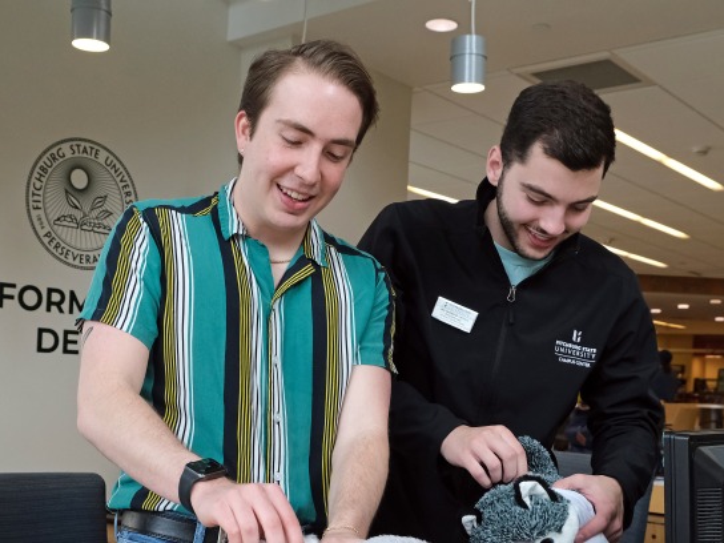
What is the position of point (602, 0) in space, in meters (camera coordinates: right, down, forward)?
(1.21, -1.37, 4.67)

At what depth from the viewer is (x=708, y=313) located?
73.8 feet

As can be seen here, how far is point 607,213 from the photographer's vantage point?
10.6 metres

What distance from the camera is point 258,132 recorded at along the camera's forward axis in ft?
4.37

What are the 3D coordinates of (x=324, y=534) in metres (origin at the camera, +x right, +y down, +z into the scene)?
(-0.05, 0.34, 1.19)

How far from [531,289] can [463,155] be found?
6.42 meters

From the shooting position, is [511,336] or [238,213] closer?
[238,213]

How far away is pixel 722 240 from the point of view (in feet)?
40.0

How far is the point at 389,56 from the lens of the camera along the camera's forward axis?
18.5 feet

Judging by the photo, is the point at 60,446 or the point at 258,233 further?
the point at 60,446

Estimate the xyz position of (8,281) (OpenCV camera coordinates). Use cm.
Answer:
(-168, 5, 432)

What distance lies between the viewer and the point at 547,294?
181cm

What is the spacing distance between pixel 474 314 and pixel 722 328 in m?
28.3

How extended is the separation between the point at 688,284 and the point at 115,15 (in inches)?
566

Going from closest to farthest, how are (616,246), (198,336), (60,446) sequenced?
1. (198,336)
2. (60,446)
3. (616,246)

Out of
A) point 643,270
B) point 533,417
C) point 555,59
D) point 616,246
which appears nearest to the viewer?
point 533,417

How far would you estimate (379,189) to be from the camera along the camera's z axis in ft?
20.0

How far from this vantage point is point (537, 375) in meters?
1.76

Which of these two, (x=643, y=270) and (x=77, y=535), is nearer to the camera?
(x=77, y=535)

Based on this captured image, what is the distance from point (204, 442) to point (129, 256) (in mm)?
273

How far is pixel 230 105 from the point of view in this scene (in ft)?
18.2

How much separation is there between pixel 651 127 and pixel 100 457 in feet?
15.4

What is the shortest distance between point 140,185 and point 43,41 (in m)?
0.91
